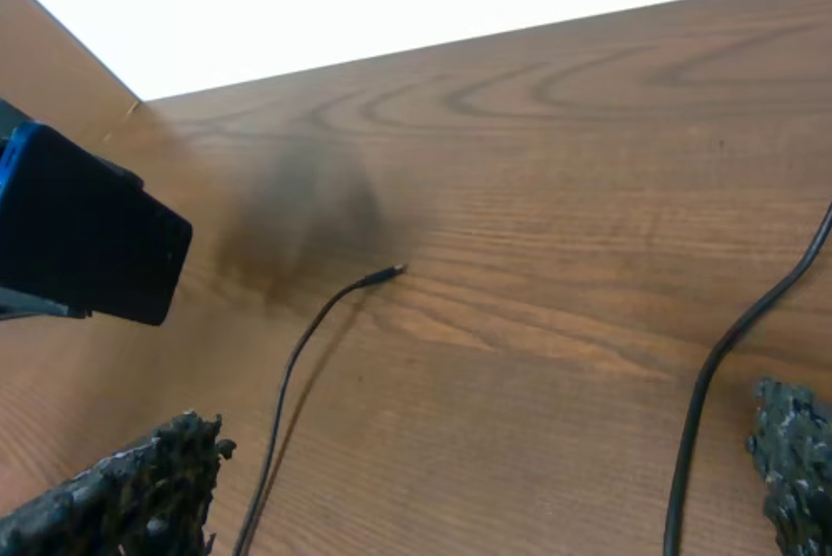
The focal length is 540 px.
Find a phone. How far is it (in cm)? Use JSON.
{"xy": [77, 241], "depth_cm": 26.8}
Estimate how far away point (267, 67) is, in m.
0.725
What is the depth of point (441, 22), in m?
0.564
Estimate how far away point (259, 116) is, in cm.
68.0
